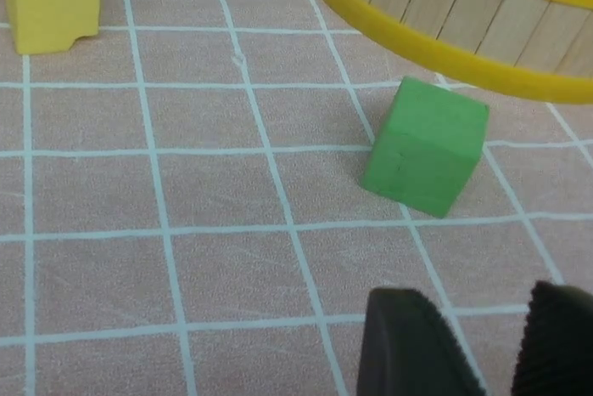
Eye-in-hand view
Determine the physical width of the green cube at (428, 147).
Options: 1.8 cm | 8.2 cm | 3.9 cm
3.9 cm
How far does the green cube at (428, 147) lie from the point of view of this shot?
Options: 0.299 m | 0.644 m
0.299 m
